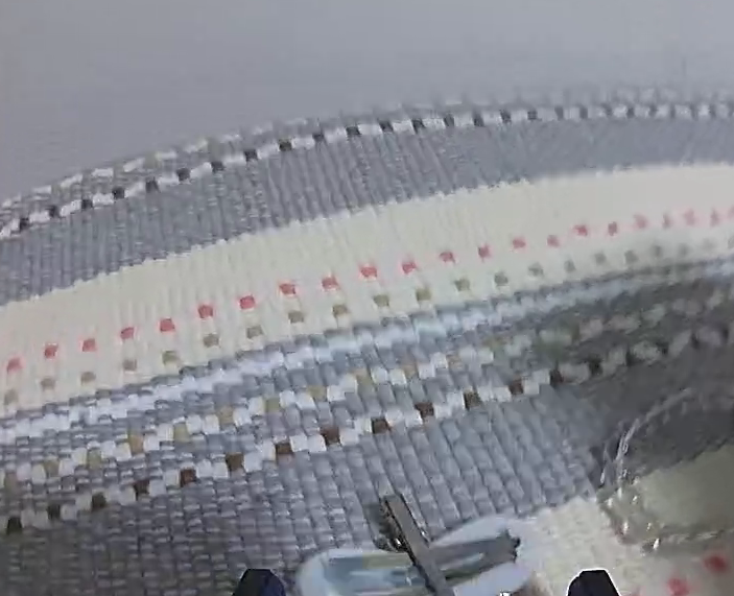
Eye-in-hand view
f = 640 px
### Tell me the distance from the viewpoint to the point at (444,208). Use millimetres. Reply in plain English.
The point at (444,208) has a depth from the camera of 226 millimetres.

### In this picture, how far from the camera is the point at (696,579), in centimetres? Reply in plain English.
Looking through the camera, the point at (696,579) is about 12 centimetres away.

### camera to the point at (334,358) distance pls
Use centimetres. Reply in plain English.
In this image, the depth of the point at (334,358) is roughly 18 centimetres.

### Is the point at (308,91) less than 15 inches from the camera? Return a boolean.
True

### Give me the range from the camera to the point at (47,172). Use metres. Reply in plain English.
From the viewpoint of this photo, the point at (47,172) is 0.27 metres away.

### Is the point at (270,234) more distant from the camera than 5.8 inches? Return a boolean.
True

